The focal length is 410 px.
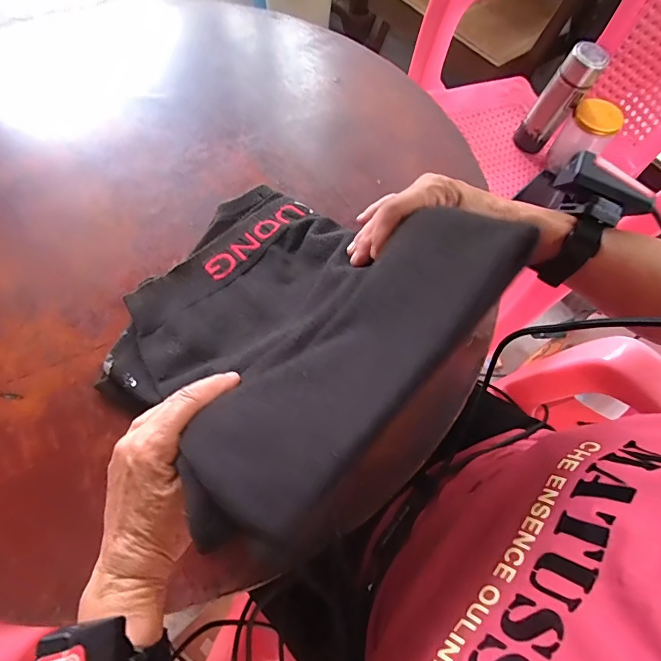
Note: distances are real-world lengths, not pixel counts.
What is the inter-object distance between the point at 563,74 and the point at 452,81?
39.5cm

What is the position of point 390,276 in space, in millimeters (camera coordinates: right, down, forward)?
(42, -38, 289)

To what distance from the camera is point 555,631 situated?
186 millimetres

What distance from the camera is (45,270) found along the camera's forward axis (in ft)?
1.46

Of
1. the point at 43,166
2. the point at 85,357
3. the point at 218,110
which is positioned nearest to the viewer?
the point at 85,357

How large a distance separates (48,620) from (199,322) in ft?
0.88

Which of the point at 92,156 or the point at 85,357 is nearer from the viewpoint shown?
the point at 85,357

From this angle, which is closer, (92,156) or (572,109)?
(92,156)

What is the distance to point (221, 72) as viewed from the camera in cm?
58.7

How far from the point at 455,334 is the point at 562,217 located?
0.616 ft

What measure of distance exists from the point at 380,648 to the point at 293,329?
0.715ft

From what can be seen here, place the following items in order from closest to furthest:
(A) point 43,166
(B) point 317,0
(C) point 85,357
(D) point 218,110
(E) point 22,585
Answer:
(E) point 22,585 < (C) point 85,357 < (A) point 43,166 < (D) point 218,110 < (B) point 317,0

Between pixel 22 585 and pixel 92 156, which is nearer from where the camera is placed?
pixel 22 585

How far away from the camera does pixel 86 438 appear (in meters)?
0.39

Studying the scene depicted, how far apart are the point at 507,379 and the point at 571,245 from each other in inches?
10.62

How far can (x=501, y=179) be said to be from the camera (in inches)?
29.62

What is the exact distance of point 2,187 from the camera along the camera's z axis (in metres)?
0.48

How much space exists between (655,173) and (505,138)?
0.928ft

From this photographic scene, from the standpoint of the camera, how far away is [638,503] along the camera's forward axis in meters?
0.21

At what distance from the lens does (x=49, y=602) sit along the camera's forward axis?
0.33 metres

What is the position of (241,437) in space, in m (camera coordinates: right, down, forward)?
(-0.051, 0.061, 0.236)

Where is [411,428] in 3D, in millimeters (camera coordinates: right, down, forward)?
(83, 101, 425)

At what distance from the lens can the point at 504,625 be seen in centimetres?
20.2
